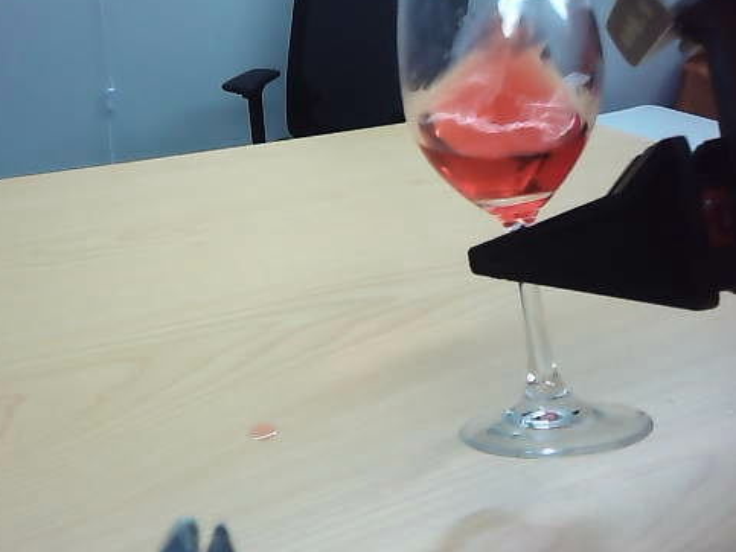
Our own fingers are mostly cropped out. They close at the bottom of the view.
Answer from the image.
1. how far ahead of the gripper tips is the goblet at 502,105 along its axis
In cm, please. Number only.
18.5
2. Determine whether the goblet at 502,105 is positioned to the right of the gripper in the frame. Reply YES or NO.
YES
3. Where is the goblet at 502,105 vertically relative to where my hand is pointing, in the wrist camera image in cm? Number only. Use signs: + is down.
-1.0
